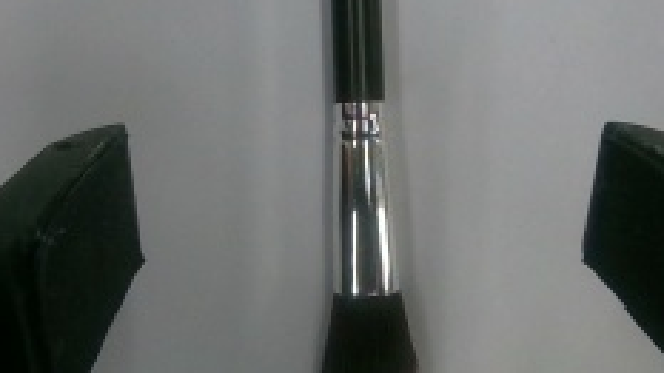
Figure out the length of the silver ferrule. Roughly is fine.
47 millimetres.
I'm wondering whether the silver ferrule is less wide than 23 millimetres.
Yes.
